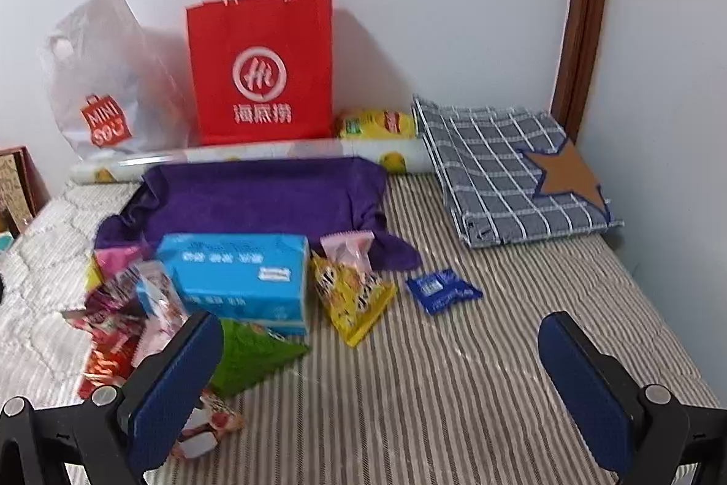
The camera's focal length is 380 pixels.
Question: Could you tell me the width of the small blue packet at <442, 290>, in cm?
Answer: around 5.8 cm

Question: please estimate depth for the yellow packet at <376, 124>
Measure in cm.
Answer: around 65.5 cm

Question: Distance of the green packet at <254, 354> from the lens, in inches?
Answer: around 10.3 in

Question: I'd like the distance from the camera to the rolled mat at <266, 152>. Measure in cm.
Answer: around 55.3 cm

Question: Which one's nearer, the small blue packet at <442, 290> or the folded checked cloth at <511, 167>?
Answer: the small blue packet

